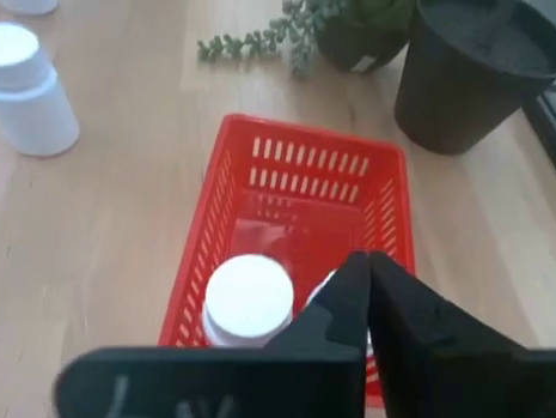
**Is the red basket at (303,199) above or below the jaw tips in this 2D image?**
Above.

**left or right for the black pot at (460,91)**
Right.

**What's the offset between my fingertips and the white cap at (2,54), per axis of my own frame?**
181 mm left, 63 mm up, 121 mm forward.

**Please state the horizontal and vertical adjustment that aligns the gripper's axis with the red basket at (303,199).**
29 mm left, 31 mm down.

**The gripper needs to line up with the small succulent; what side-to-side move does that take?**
40 mm left.

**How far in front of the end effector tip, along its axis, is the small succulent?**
289 mm.

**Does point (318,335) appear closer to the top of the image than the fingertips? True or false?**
False.

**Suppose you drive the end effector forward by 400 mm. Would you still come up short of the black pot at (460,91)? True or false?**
False.

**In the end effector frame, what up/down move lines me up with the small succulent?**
90 mm up.

